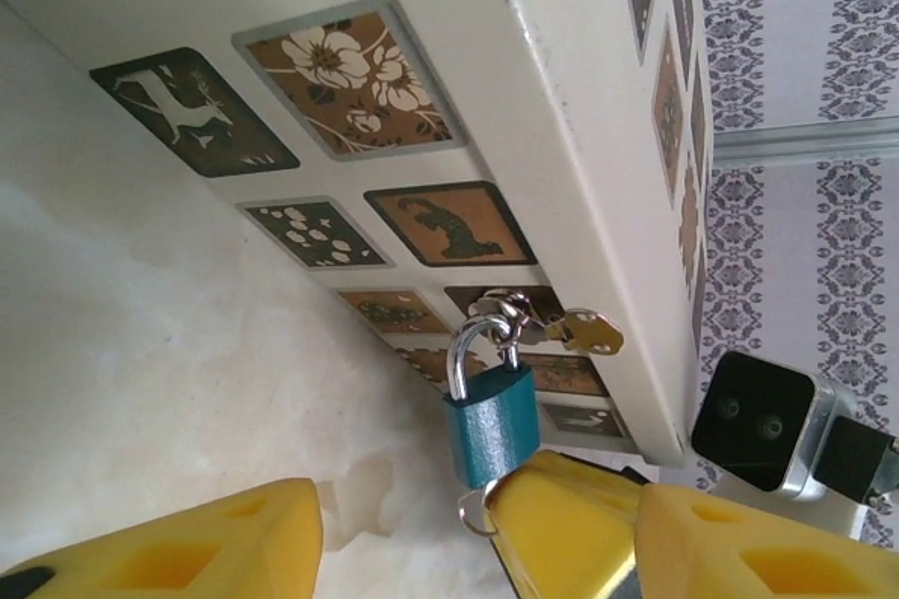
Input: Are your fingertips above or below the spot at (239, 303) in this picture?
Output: In the picture, the fingertips are below the spot at (239, 303).
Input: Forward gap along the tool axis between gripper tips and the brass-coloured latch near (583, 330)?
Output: 5.7 cm or so.
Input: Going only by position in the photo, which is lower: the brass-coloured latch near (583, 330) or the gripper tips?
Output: The gripper tips are lower in the photo.
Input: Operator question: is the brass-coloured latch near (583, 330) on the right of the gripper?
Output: Yep
